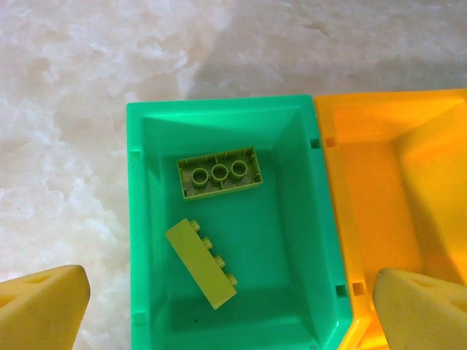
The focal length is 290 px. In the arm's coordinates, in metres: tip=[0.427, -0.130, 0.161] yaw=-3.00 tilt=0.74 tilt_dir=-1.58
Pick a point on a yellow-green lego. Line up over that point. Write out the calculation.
Yellow-green lego: pixel (205, 266)
Where the gripper would land: (208, 268)
Gap right in the image ≈ -0.003 m
Gap up in the image ≈ 0.002 m
Image right, in the arm's axes = (cos(yaw), sin(yaw)) = (cos(-3.00), sin(-3.00)) = (-0.990, -0.141)
Image up, in the arm's axes = (-sin(yaw), cos(yaw)) = (0.141, -0.990)
Move = gap right × image right + gap up × image up = -0.003 × (-0.990, -0.141) + 0.002 × (0.141, -0.990) = (0.003, -0.002) m
Target = tip + move = (0.427, -0.130) + (0.003, -0.002) = (0.430, -0.132) m
Distance to move = √(0.003² + (-0.002)²) = 0.004 m
Lined up before moving (within 0.02 m)? 0.004 < 0.02, so yes
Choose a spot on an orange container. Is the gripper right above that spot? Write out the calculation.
Orange container: pixel (395, 146)
Where the gripper would land: (208, 268)
Gap right in the image ≈ 0.174 m
Gap up in the image ≈ 0.110 m
Image right, in the arm's axes = (cos(yaw), sin(yaw)) = (cos(-3.00), sin(-3.00)) = (-0.990, -0.141)
Image up, in the arm's axes = (-sin(yaw), cos(yaw)) = (0.141, -0.990)
Move = gap right × image right + gap up × image up = 0.174 × (-0.990, -0.141) + 0.110 × (0.141, -0.990) = (-0.157, -0.133) m
Target = tip + move = (0.427, -0.130) + (-0.157, -0.133) = (0.270, -0.263) m
Distance to move = √((-0.157)² + (-0.133)²) = 0.206 m
Lined up (within 0.02 m)? 0.206 ≥ 0.02, so no
